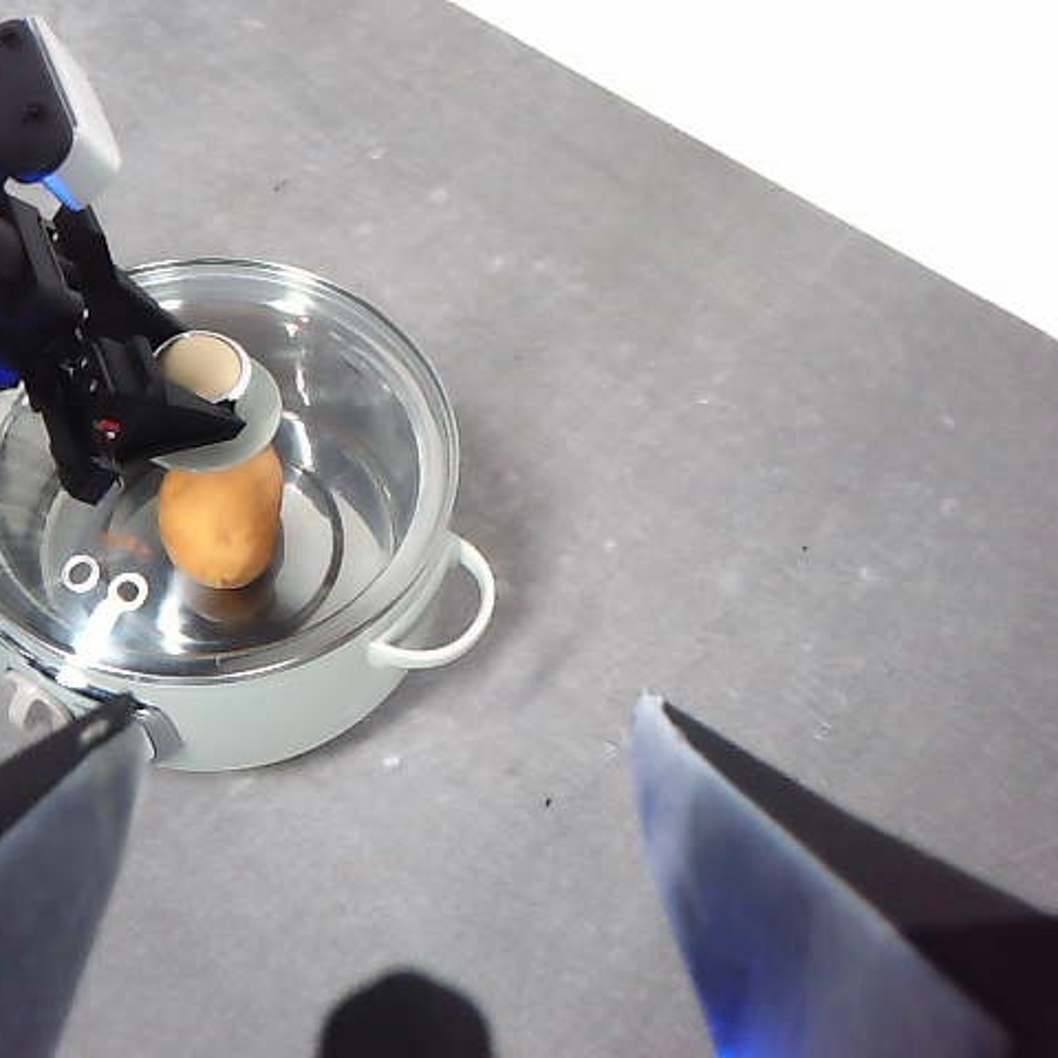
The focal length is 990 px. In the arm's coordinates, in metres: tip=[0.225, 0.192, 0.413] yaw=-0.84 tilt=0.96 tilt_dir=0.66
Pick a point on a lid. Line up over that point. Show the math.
Lid: at (87, 594)
Where the gripper would land: (286, 1055)
Offset right in the image ≈ -0.110 m
Offset up in the image ≈ 0.177 m
Image right, in the arm's axes = (cos(yaw), sin(yaw)) = (cos(-0.84), sin(-0.84)) = (0.667, -0.745)
Image up, in the arm's axes = (-sin(yaw), cos(yaw)) = (0.745, 0.667)
Move = offset right × image right + offset up × image up = -0.110 × (0.667, -0.745) + 0.177 × (0.745, 0.667) = (0.058, 0.200) m
Target = tip + move = (0.225, 0.192) + (0.058, 0.200) = (0.283, 0.392) m
Distance to move = √(0.058² + 0.200²) = 0.208 m
Lined up to begin with (within 0.02 m)? 0.208 ≥ 0.02, so no
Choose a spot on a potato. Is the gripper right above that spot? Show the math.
Potato: at (219, 516)
Where the gripper would land: (286, 1055)
Offset right in the image ≈ -0.053 m
Offset up in the image ≈ 0.223 m
Image right, in the arm's axes = (cos(yaw), sin(yaw)) = (cos(-0.84), sin(-0.84)) = (0.667, -0.745)
Image up, in the arm's axes = (-sin(yaw), cos(yaw)) = (0.745, 0.667)
Move = offset right × image right + offset up × image up = -0.053 × (0.667, -0.745) + 0.223 × (0.745, 0.667) = (0.131, 0.188) m
Target = tip + move = (0.225, 0.192) + (0.131, 0.188) = (0.356, 0.380) m
Distance to move = √(0.131² + 0.188²) = 0.229 m
Lined up (within 0.02 m)? 0.229 ≥ 0.02, so no
